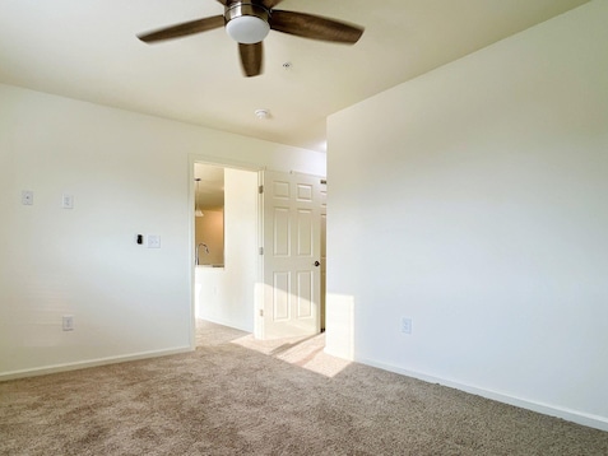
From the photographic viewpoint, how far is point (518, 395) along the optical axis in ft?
7.99

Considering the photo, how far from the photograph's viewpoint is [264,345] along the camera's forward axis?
3.88 metres

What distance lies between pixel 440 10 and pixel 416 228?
1.48 metres

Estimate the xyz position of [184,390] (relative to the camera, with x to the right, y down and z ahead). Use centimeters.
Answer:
(-86, 116, 252)

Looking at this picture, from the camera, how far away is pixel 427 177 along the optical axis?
2920 millimetres

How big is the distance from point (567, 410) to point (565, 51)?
206 centimetres

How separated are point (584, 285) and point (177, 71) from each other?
2899mm

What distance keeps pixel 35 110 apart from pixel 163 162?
1130 millimetres

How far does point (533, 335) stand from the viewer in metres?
2.38

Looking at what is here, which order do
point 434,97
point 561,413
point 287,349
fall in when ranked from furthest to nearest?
point 287,349
point 434,97
point 561,413

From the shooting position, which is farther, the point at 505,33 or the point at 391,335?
the point at 391,335

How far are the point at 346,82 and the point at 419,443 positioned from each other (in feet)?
8.13

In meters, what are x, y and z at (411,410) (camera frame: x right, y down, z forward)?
(0.65, 1.13, 2.33)

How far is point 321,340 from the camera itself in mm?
4152

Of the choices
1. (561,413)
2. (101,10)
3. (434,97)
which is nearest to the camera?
(101,10)

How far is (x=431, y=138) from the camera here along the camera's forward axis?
9.53ft

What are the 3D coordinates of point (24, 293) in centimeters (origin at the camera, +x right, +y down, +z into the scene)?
(-223, 53, 267)

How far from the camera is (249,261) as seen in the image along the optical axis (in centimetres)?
455

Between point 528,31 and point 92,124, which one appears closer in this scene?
point 528,31

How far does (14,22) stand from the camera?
6.30 ft

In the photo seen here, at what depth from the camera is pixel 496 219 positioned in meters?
2.55

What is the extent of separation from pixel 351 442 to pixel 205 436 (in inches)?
29.9

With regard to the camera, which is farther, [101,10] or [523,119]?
[523,119]
